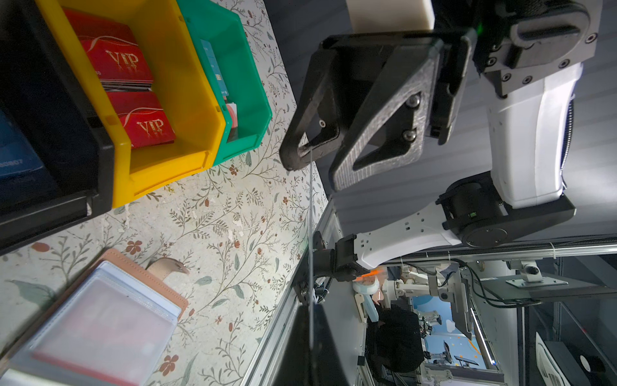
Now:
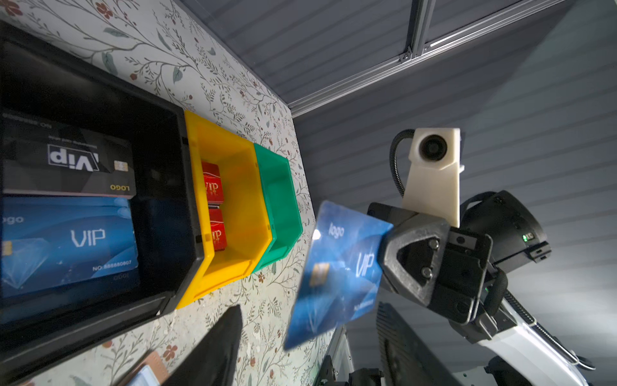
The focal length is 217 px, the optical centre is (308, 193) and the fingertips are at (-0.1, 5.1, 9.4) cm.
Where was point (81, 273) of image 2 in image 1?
out of view
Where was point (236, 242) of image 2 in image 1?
[186, 132]
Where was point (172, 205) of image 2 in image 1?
[43, 80]
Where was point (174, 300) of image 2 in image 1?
[102, 198]
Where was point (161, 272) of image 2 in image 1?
[74, 170]
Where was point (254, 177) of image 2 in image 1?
[181, 38]
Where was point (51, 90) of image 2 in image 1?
out of view
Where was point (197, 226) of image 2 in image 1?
[86, 105]
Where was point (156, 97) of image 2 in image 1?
out of view
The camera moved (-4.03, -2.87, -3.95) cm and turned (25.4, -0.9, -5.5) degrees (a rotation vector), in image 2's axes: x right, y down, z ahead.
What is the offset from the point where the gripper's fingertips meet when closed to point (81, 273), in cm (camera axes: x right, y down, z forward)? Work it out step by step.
Same point in image 1: out of view, so can't triangulate
Depth by eye ~ 16.1 cm
Right of the camera ~ -16.9 cm
Down from the camera ~ 5.6 cm
From the fingertips = (right, down, depth) - fingertips = (-16.9, 5.6, 16.1) - (-0.1, 5.1, 9.4) = (-16.8, 0.5, 6.7) cm
If I closed now, would that point be between the fingertips? no
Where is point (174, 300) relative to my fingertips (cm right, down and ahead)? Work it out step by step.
Same point in image 1: (102, 198)
Lens distortion: small
With the camera's turn undone = (102, 198) rotated by (-25.4, 0.9, 5.5) degrees = (85, 278)
Shift in x = 85 - 174 = -89 px
Pixels from centre = 85 - 308 = -223 px
Depth = (focal length * move right - pixels from centre * move ahead) / shift = (217 * (-4.03) - (-223) * (-3.95)) / (-89) = (-874.51 - 880.85) / (-89) = -1755.36 / (-89) = 19.7 cm
Right of the camera ~ -12.1 cm
Down from the camera ~ 9.2 cm
From the fingertips = (right, down, depth) - fingertips = (-12.1, 9.2, 19.7) - (-0.1, 5.1, 9.4) = (-12.0, 4.1, 10.3) cm
If I closed now, would that point be between the fingertips? no
